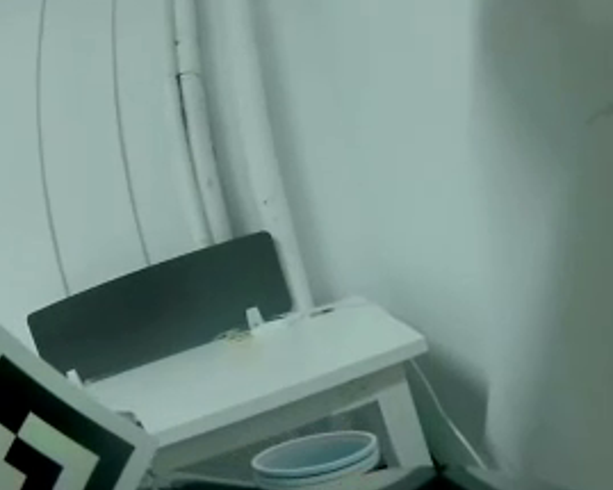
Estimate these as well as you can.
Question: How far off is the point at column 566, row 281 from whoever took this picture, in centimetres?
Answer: 28.6 centimetres.

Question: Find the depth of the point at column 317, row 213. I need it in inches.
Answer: 45.6 inches.

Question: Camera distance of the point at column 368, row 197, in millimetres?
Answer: 966 millimetres.

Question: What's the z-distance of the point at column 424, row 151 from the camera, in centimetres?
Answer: 55.9 centimetres.

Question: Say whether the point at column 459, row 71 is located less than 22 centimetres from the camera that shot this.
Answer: No.

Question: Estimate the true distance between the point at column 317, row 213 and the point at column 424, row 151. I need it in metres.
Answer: 0.623 metres.

